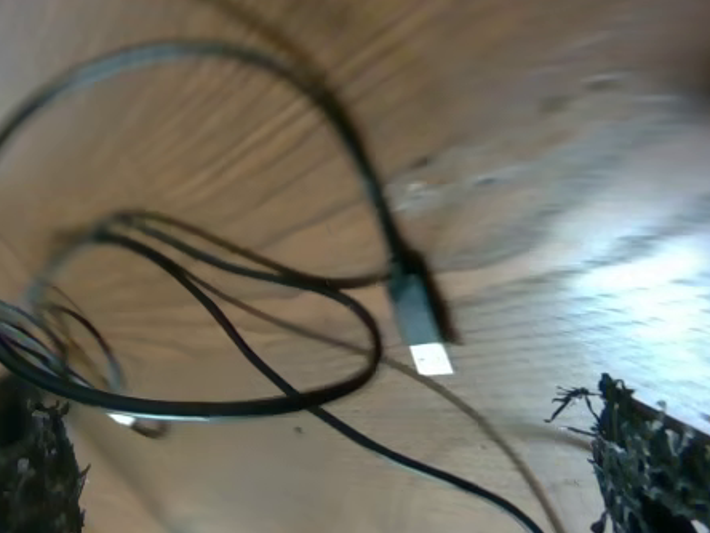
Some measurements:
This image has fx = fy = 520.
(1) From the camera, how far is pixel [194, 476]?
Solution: About 0.460 meters.
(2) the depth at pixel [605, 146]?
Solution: About 0.130 meters.
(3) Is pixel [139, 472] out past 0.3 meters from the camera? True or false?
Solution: True.
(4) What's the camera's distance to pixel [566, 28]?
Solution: About 0.121 meters.
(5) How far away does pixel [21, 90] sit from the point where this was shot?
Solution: About 0.273 meters.
